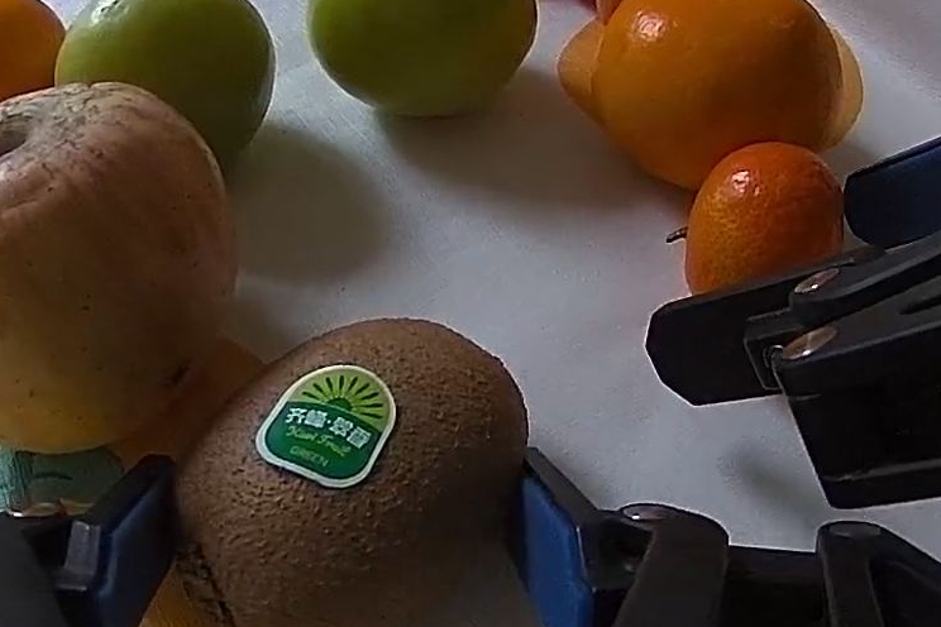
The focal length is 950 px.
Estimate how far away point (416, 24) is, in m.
0.210
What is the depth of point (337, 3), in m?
0.213
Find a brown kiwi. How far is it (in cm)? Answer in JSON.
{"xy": [311, 568], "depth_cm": 12.0}
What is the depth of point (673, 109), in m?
0.183
